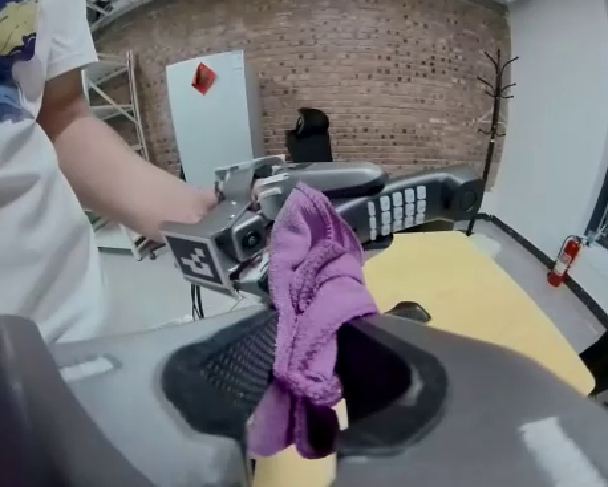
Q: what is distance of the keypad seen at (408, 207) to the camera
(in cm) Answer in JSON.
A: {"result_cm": 15.7}
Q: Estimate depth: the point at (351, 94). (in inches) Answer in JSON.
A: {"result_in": 54.9}
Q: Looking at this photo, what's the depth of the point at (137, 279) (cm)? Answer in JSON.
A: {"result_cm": 151.7}
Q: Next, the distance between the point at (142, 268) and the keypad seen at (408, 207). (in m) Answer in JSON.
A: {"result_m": 2.190}
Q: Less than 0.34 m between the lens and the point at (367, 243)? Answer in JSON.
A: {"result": true}
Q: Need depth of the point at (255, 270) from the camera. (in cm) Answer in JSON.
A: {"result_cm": 16.7}
